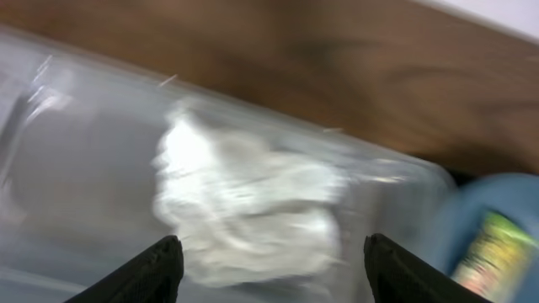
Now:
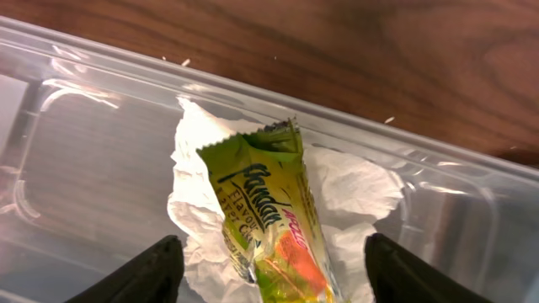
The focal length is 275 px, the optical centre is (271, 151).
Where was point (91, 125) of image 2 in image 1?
[81, 131]
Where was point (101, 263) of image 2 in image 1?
[90, 256]
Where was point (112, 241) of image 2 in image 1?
[101, 235]
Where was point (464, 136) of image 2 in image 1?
[388, 142]
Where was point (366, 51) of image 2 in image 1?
[317, 76]
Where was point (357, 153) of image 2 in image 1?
[312, 154]
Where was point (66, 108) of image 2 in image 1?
[55, 115]
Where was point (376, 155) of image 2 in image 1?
[326, 156]
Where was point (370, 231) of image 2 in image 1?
[323, 211]
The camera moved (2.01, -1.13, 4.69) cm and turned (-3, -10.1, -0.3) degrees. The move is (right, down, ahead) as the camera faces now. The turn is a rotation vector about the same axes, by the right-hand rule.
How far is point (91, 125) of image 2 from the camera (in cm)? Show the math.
Same point in image 1: (81, 131)
Lens distortion: small
Without the rotation = (81, 131) rotated by (3, 10.1, 0.3) degrees = (145, 118)
Parallax in x = 145 - 91 = 54 px
Pixels from centre = 145 - 271 = -126 px
Depth = (focal length × move right - pixels from centre × move ahead) / parallax = (275 × 2.01 - (-126) × 4.69) / 54 = (552.75 - (-590.94)) / 54 = 1143.69 / 54 = 21.2 cm
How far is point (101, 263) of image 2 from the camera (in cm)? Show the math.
Same point in image 1: (90, 256)
Lens distortion: small
Without the rotation = (90, 256) rotated by (3, 10.1, 0.3) degrees = (155, 230)
Parallax in x = 155 - 101 = 54 px
Pixels from centre = 155 - 271 = -116 px
Depth = (focal length × move right - pixels from centre × move ahead) / parallax = (275 × 2.01 - (-116) × 4.69) / 54 = (552.75 - (-544.04)) / 54 = 1096.79 / 54 = 20.3 cm
